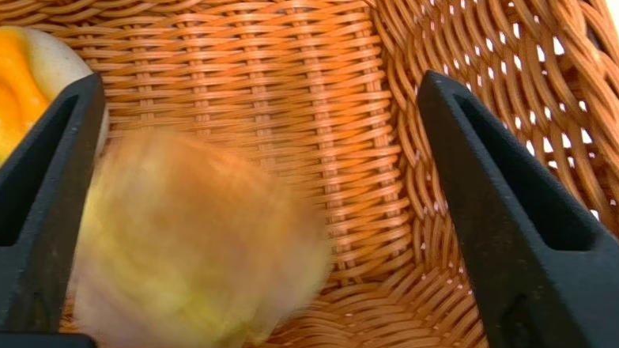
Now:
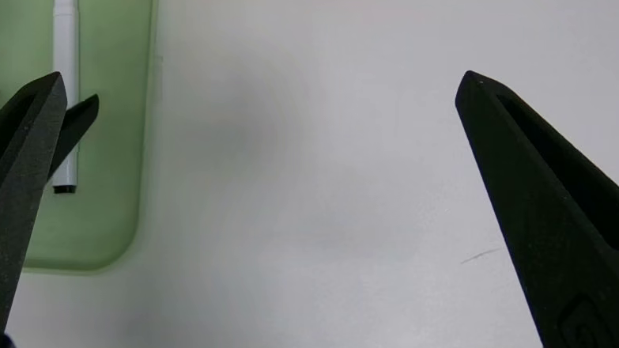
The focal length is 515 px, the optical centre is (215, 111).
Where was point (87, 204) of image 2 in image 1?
out of view
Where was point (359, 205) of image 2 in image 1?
out of view
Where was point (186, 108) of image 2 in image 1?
out of view
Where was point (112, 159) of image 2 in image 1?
out of view
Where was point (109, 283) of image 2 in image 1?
out of view
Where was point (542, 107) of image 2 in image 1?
out of view
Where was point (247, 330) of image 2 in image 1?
out of view
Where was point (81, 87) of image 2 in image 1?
out of view
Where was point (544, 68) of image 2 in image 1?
out of view
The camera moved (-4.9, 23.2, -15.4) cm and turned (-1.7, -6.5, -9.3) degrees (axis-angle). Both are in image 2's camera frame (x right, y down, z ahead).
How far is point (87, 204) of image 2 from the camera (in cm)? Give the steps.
Match in image 1: out of view, so can't triangulate
Depth ≈ 32.6 cm
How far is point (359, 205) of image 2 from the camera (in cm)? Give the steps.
Match in image 1: out of view, so can't triangulate
Depth ≈ 30.8 cm
